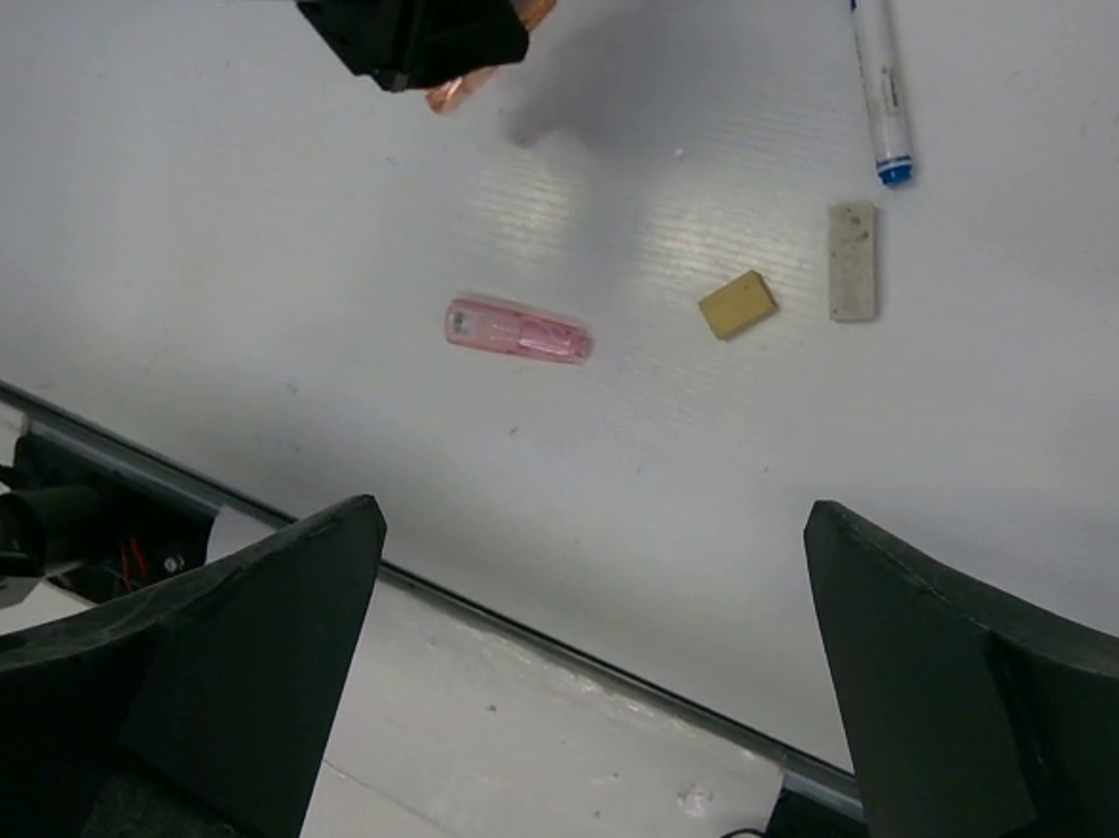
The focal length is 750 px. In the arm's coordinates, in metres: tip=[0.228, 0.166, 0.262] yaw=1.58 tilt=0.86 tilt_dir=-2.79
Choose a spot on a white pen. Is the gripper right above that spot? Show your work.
White pen: pixel (871, 8)
Spot straight below the gripper: (787, 425)
Error right in the picture ≈ 0.037 m
Error up in the picture ≈ 0.191 m
Picture right, in the arm's axes = (cos(yaw), sin(yaw)) = (cos(1.58), sin(1.58)) = (-0.009, 1.000)
Picture up, in the arm's axes = (-sin(yaw), cos(yaw)) = (-1.000, -0.009)
Move = error right · picture right + error up · picture up = 0.037 · (-0.009, 1.000) + 0.191 · (-1.000, -0.009) = (-0.191, 0.035) m
New position = tip + move = (0.228, 0.166) + (-0.191, 0.035) = (0.037, 0.201) m
Length of the move = √((-0.191)² + 0.035²) = 0.194 m
Lined up (within 0.02 m)? 0.194 ≥ 0.02, so no
